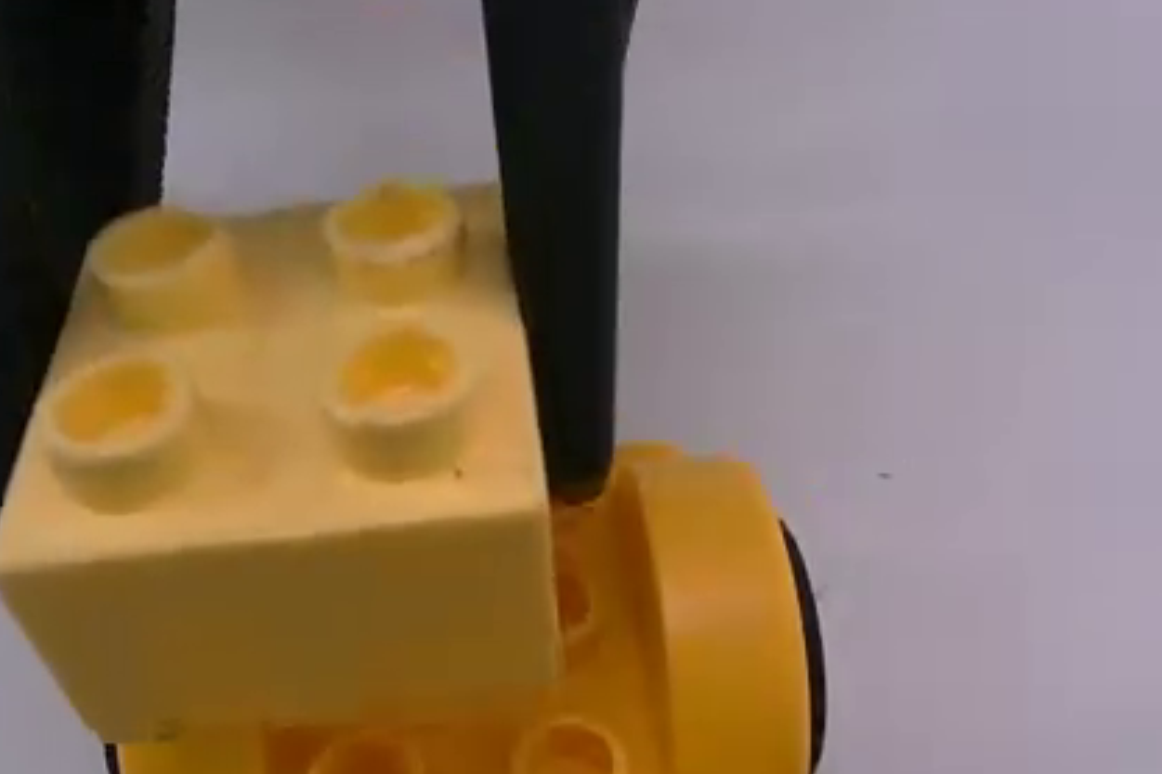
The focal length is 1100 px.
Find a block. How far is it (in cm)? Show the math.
Location: (274, 519)
Endpoints: (10, 487), (535, 440)
Apparent size = √((535 - 10)² + (487 - 440)²) = 527 px
True size ≈ 3.2 cm
Distance from the camera = focal length · true size / apparent size = 1100 · 3.2 / 527 = 6.7 cm
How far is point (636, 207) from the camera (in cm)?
18.3
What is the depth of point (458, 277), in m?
0.079
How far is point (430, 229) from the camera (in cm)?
7.8
